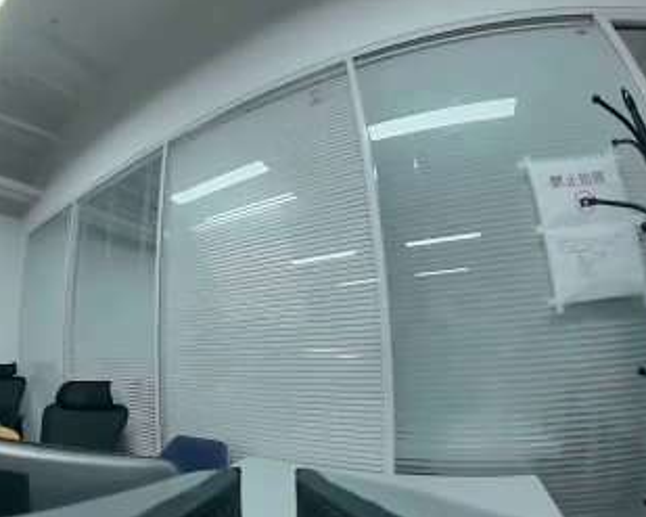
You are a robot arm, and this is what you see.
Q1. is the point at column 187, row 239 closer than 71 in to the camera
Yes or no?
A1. yes

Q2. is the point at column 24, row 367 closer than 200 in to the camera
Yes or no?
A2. yes

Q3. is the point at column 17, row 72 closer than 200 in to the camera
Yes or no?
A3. yes

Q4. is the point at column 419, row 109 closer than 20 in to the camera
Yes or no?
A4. no

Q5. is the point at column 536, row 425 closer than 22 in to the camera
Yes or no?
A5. no

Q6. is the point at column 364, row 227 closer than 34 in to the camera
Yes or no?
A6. no

